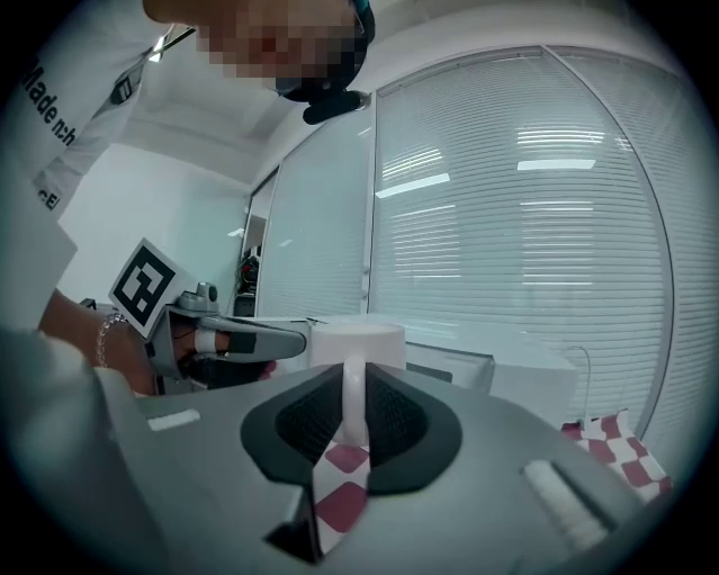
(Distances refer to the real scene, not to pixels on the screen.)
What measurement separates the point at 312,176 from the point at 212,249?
6.004ft

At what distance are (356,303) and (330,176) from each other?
86.5 centimetres

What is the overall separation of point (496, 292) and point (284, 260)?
1.31 meters

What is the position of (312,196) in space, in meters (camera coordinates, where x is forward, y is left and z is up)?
(1.101, 0.338, 0.649)

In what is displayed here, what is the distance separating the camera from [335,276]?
34.74 inches

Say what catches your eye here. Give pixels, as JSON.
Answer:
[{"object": "white handle", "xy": [352, 410]}]

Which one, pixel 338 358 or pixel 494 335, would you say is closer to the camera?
pixel 338 358

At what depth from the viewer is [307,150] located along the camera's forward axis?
124.4 centimetres

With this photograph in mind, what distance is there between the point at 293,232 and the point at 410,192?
89.7 centimetres

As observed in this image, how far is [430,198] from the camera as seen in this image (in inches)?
23.96

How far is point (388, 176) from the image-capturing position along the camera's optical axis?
0.74 metres

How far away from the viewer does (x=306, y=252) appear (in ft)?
3.48

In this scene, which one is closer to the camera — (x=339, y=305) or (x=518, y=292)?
(x=518, y=292)

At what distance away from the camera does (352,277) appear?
0.82m

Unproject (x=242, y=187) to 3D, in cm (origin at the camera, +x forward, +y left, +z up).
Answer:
(206.0, 178.4, 151.6)

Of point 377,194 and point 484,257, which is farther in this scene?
point 377,194

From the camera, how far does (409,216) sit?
26.13 inches

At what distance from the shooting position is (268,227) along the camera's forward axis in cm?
151.3
